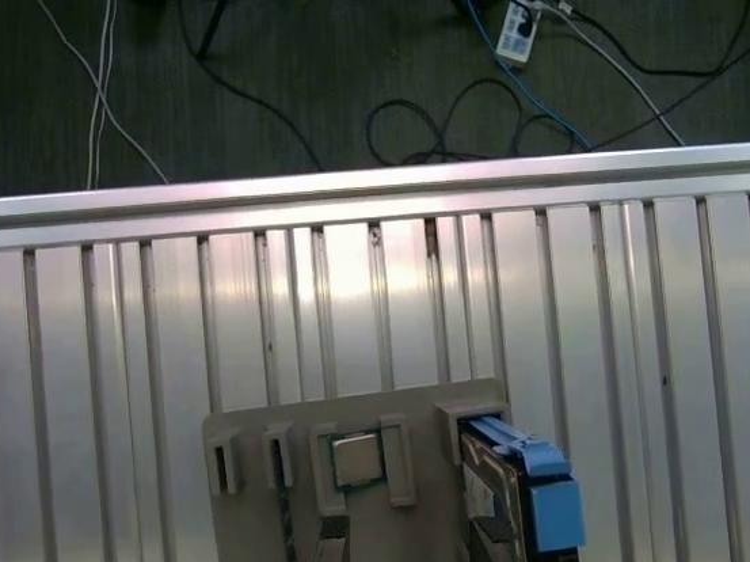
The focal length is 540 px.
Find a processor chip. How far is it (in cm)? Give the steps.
Position in the image: (356, 460)
Edges: (354, 435), (360, 484)
Span in pixels = √((360 - 354)² + (484 - 435)²) = 49 px
Actual span ≈ 3.3 cm
Depth = focal length · actual span / span in pixels = 540 · 3.3 / 49 = 36.4 cm
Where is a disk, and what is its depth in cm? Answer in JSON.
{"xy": [529, 490], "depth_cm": 21.9}
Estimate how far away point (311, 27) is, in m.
1.226
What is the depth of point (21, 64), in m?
1.204
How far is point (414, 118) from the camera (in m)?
1.230
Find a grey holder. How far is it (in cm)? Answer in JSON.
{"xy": [252, 545], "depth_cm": 36.1}
